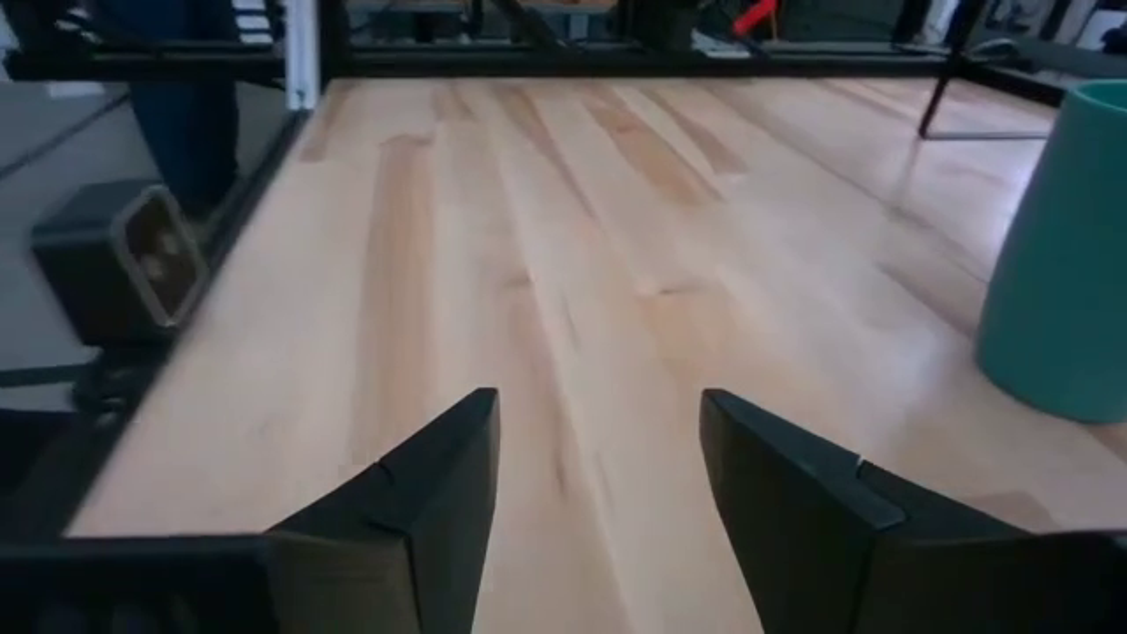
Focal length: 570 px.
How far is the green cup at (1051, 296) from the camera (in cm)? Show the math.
True size ≈ 9.6 cm
Edges: (1051, 136), (1051, 412)
Size in the image = 412 - 136 = 276 px
Distance = focal length * true size / size in the image = 570 * 9.6 / 276 = 19.8 cm
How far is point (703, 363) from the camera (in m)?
0.219
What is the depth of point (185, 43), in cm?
55.0
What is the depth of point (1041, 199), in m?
0.186
